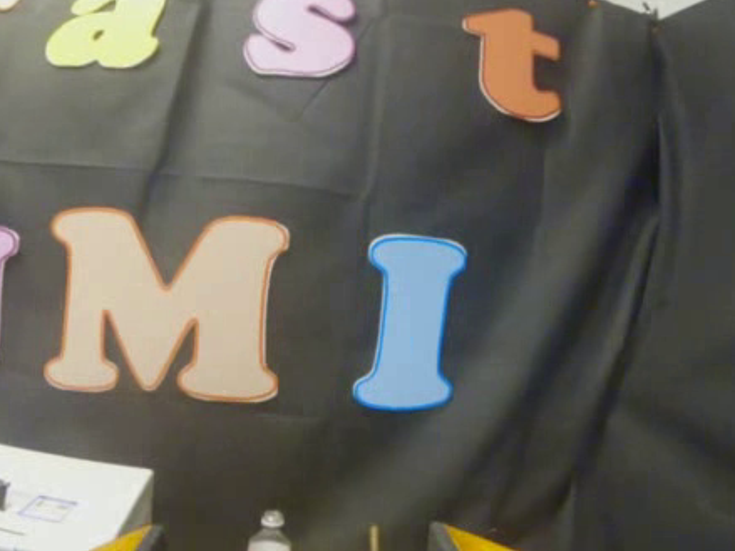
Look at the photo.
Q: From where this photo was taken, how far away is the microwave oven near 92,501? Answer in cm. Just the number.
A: 46.2
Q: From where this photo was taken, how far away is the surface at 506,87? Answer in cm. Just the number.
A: 86.8
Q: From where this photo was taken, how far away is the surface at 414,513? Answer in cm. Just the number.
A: 78.4
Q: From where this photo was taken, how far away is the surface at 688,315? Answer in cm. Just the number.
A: 74.0
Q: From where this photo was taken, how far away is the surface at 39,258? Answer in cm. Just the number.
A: 70.5
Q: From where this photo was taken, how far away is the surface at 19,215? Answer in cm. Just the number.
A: 70.6
